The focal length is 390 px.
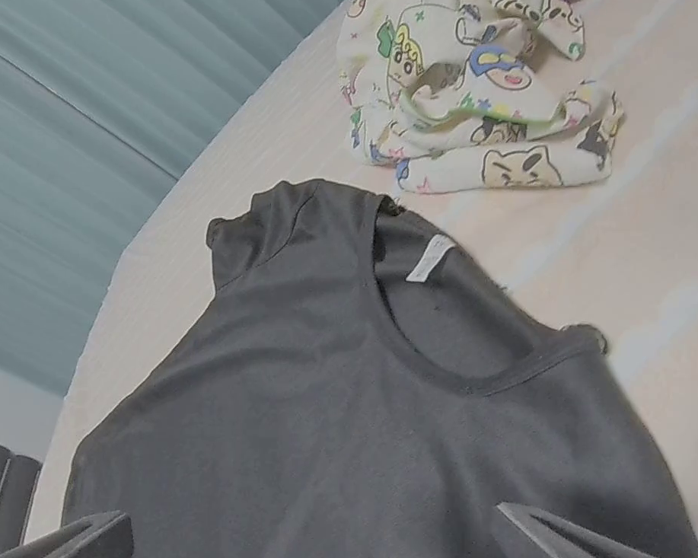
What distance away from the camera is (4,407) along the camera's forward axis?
1771 millimetres

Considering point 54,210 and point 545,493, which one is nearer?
point 545,493

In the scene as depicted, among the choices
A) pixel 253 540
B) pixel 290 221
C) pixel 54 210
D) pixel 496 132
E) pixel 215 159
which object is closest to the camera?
pixel 253 540

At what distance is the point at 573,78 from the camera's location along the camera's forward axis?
25.9cm

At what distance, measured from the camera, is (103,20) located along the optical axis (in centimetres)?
117.9

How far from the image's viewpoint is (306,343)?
0.938 feet

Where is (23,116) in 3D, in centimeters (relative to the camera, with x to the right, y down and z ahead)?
(-131.8, -71.9, 125.9)

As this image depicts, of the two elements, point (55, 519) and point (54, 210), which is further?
point (54, 210)

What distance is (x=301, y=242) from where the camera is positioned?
0.36 metres

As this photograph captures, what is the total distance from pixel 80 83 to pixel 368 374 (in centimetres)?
171.0

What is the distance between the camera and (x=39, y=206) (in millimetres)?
1491

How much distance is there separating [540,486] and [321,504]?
115 mm

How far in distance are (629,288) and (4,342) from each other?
2.74 meters

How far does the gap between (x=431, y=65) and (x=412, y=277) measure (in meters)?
0.16

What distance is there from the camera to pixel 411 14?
260 millimetres

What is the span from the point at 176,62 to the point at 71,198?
771 mm

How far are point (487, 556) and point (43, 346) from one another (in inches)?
102.38

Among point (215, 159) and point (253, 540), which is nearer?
point (253, 540)

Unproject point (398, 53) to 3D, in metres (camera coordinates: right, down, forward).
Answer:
(0.040, -0.169, 0.279)

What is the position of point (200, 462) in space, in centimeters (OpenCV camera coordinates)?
(-12.2, 15.2, 29.0)

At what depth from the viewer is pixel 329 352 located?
10.36 inches

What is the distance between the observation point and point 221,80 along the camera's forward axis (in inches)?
57.36

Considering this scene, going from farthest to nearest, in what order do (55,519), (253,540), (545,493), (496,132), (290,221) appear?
(55,519) → (290,221) → (496,132) → (253,540) → (545,493)
